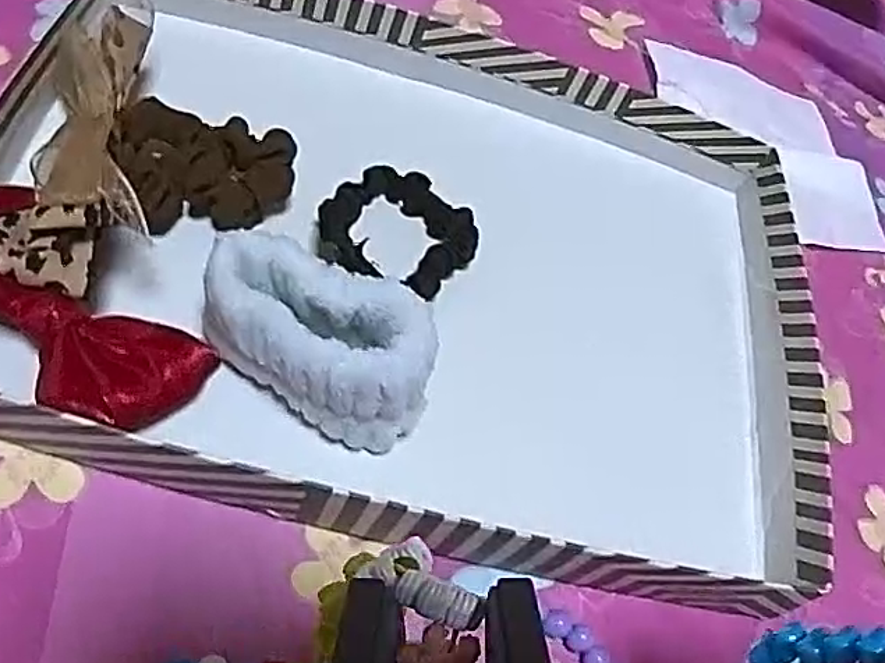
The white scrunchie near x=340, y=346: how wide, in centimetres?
About 4.5 centimetres, judging by the image.
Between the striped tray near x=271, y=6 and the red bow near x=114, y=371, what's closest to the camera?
Pretty sure it's the red bow.
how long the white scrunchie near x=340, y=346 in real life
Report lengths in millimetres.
73 millimetres.
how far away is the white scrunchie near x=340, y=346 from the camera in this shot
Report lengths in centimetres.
It's roughly 25.2 centimetres from the lens.
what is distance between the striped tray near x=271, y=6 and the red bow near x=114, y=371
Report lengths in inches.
I get 7.8 inches.
